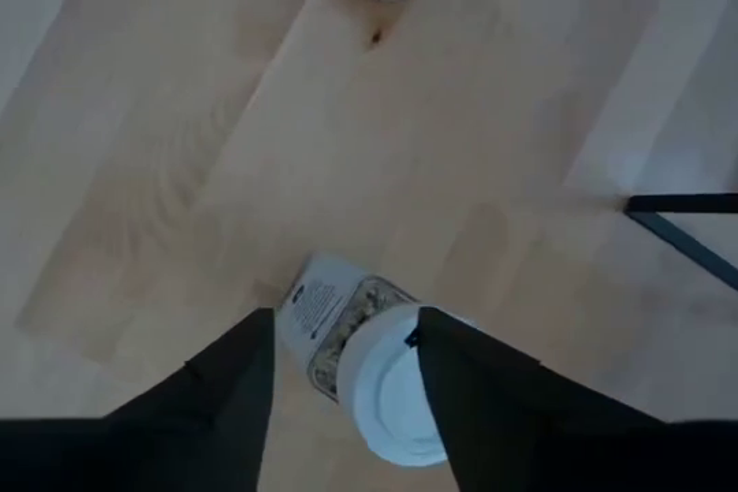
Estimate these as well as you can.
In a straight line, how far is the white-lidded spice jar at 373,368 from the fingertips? 14 mm.
